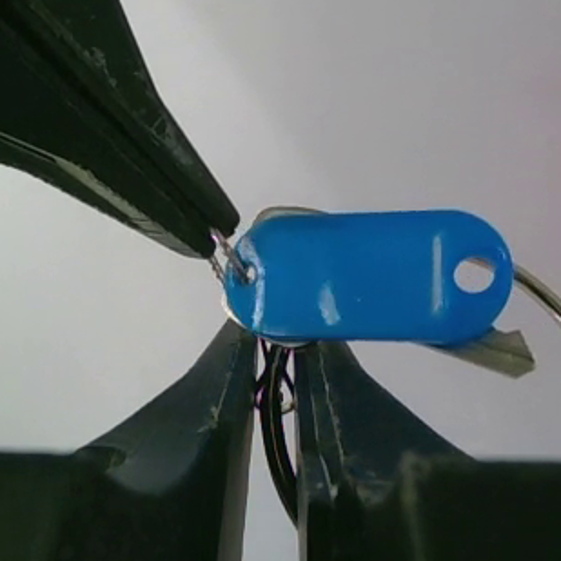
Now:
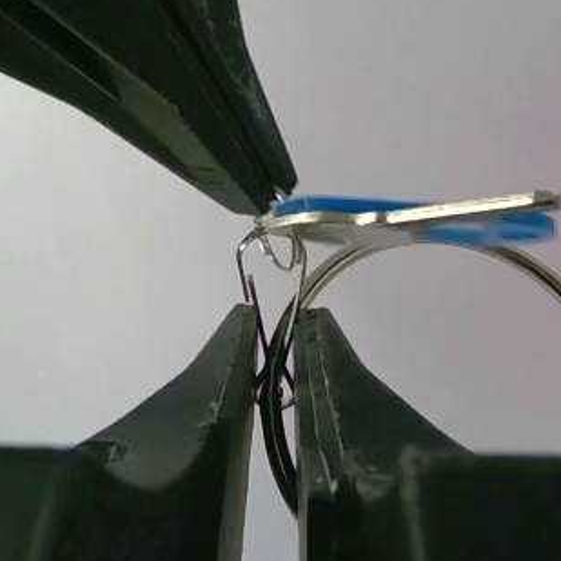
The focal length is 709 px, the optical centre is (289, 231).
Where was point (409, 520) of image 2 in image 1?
on the gripper
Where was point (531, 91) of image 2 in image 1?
[556, 29]
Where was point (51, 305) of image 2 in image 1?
[93, 308]
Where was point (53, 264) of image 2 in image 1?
[89, 267]
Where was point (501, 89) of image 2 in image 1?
[524, 32]
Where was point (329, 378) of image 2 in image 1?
on the gripper
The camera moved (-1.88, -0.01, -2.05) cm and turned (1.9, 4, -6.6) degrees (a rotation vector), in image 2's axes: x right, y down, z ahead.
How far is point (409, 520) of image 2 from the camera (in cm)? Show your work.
In image 1: it moves with the camera, so can't triangulate
Estimated depth ≈ 3.1 cm
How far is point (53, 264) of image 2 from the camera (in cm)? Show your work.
In image 1: (89, 267)
Lens distortion: small
With the camera's turn undone = (89, 267) rotated by (-1.9, -4, 6.6) degrees = (30, 265)
Parallax in x = 30 − 53 = -23 px
Pixels from centre = 30 − 289 = -259 px
Depth = (focal length × move right − pixels from centre × move ahead) ÷ parallax = (709 × (-1.88) − (-259) × (-2.05)) ÷ (-23) = (-1332.92 − 530.95) ÷ (-23) = -1863.87 ÷ (-23) = 81.0 cm
